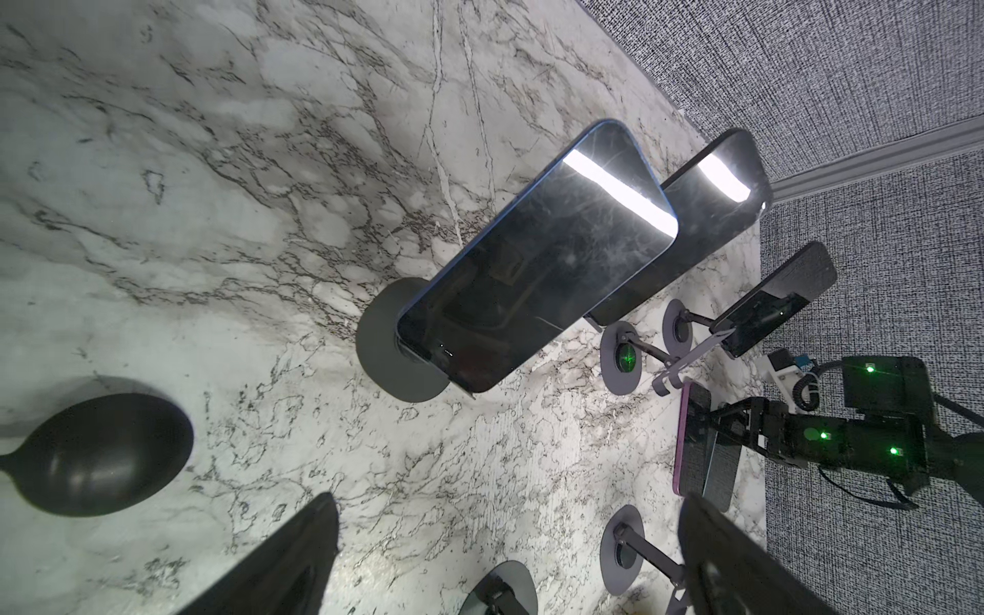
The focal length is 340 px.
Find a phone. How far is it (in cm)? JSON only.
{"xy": [589, 223], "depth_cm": 16.0}
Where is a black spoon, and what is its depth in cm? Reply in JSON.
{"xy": [110, 449], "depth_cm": 14.6}
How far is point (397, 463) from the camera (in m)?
0.238
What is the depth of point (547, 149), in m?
0.349
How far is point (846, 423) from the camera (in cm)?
38.8
